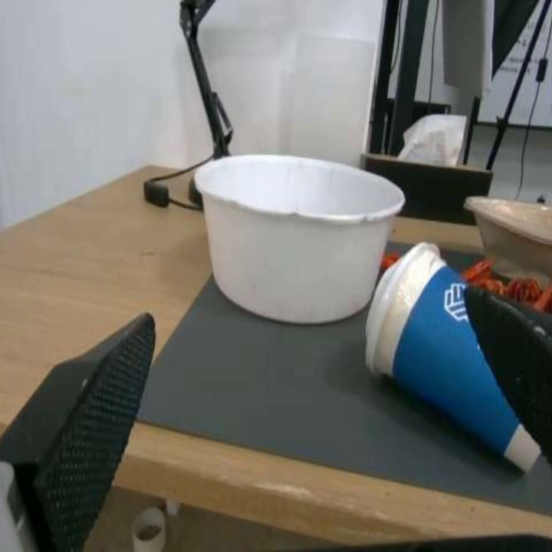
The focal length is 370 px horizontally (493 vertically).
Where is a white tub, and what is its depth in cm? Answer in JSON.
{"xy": [295, 231], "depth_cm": 32.0}
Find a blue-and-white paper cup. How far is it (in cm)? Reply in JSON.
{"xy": [438, 353], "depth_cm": 24.4}
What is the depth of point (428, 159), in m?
0.711
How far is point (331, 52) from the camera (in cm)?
69.2
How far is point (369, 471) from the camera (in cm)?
23.6
